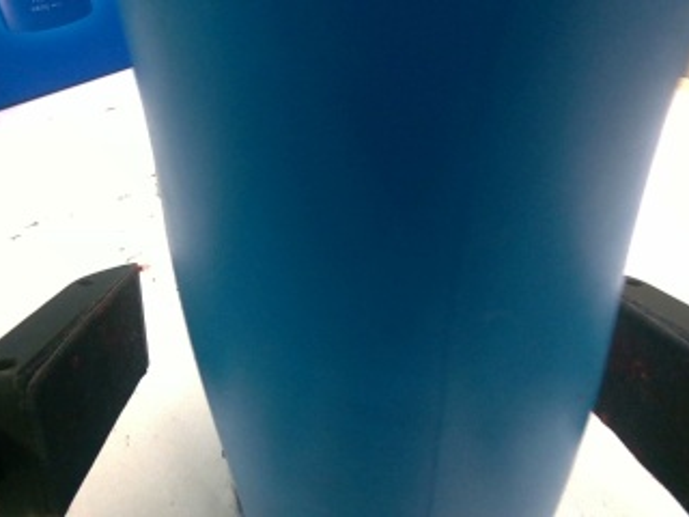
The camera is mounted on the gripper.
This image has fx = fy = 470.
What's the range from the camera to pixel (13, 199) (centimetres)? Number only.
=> 26.1
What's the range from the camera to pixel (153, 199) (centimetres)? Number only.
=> 25.0
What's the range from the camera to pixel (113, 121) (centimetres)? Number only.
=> 32.9
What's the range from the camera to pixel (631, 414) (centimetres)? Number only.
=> 8.1
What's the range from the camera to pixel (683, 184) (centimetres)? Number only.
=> 25.3
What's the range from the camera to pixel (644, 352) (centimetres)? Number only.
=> 7.7
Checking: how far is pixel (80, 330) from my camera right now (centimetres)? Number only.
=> 6.7
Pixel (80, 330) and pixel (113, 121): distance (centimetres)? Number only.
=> 31.3
